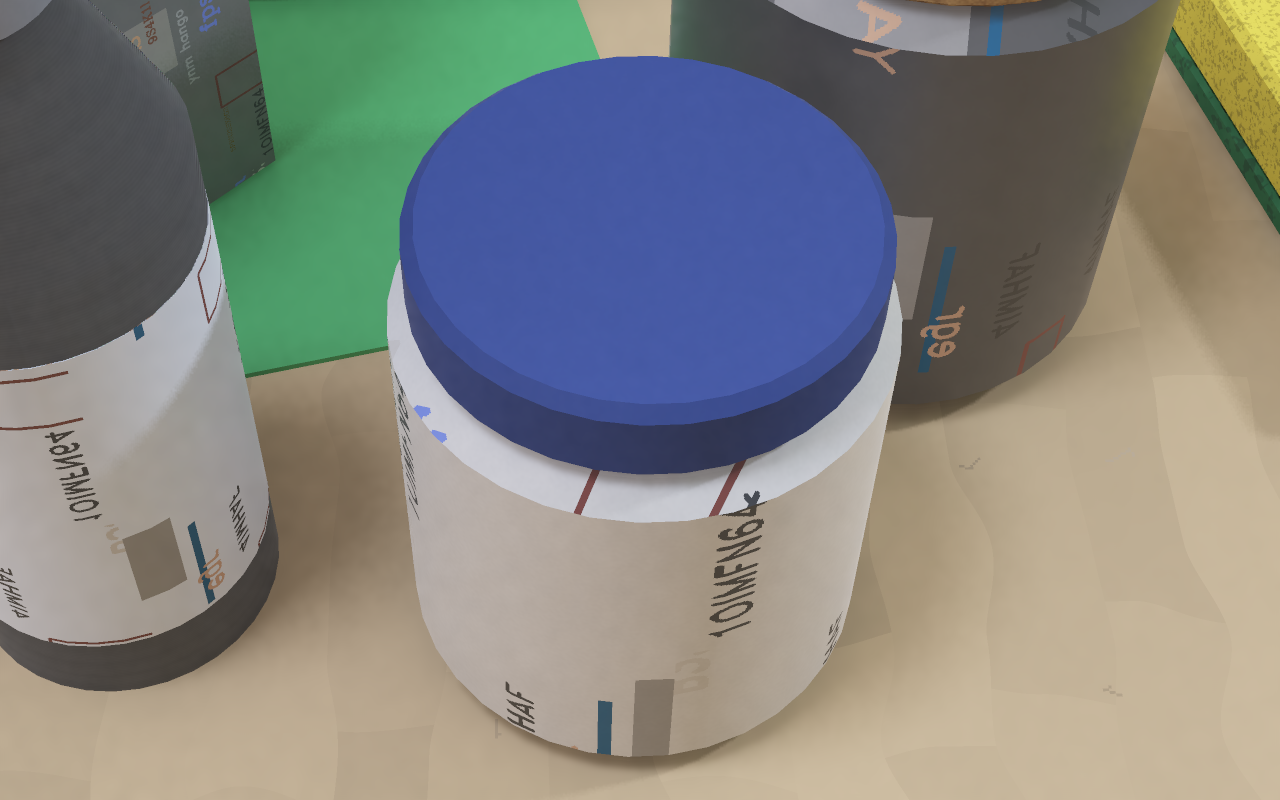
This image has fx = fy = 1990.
Query: I'd like the distance from the camera to the jar @ column 641, row 397.
Result: 261 mm
Query: checking depth order, pixel column 883, row 90 or pixel column 1179, row 557 nearer the camera?
Result: Pixel column 883, row 90
Query: Need the camera-distance difference: pixel column 387, row 370 minus pixel column 757, row 383.
Result: 120 mm
Query: Between pixel column 839, row 349 and pixel column 1076, row 674, which is nearer the lens?
Result: Pixel column 839, row 349
Query: Find the distance between pixel column 113, row 258 and the camera.
Result: 263 mm
Query: Estimate the real-world distance between pixel column 1076, row 674 and the jar @ column 641, row 397.
Result: 123 mm
